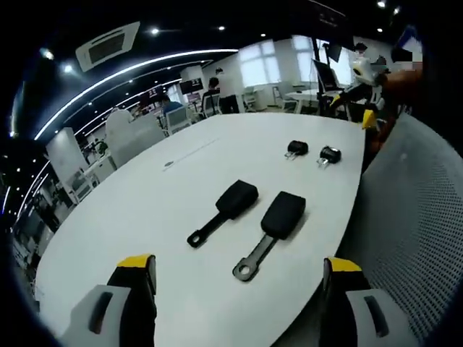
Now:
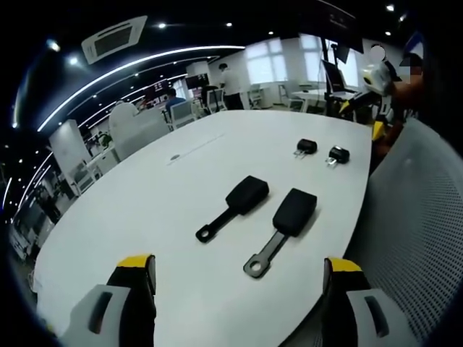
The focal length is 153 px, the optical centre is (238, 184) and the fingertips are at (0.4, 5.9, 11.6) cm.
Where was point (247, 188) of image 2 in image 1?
[236, 192]
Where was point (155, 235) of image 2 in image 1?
[148, 239]
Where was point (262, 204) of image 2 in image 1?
[252, 208]
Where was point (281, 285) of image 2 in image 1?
[270, 288]
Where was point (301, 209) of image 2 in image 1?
[289, 212]
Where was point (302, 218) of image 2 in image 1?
[291, 220]
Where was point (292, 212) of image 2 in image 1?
[280, 216]
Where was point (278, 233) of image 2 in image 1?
[267, 237]
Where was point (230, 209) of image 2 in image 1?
[220, 214]
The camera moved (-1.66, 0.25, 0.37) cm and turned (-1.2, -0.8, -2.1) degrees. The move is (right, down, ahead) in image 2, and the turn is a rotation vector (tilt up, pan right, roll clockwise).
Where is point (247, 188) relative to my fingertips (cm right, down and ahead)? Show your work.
Match in image 1: (236, 192)
Lens distortion: small
Without the rotation = (236, 192) rotated by (1.2, 0.8, 2.1) degrees = (238, 189)
Parallax in x = 238 - 247 = -9 px, too small to triangulate
Estimated depth ~ 28.1 cm
Right of the camera = (x - centre x) * depth / focal length = (247 - 238) * 28.1 / 153 = 1.7 cm
Down from the camera = (y - centre y) * depth / focal length = (188 - 184) * 28.1 / 153 = 0.7 cm
Offset = (right, down, depth) - fingertips = (1.7, 0.7, 28.1) - (0.4, 5.9, 11.6) = (1.3, -5.2, 16.5) cm
Between the fingers? no
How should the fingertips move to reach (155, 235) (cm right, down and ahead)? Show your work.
Match in image 1: (148, 239)
Lens distortion: too large to triangulate
Estimated depth ~ 26.5 cm
Right of the camera ~ -16.9 cm
Down from the camera ~ 10.4 cm
Offset = (right, down, depth) - fingertips = (-16.9, 10.4, 26.5) - (0.4, 5.9, 11.6) = (-17.3, 4.5, 14.9) cm
Between the fingers? no
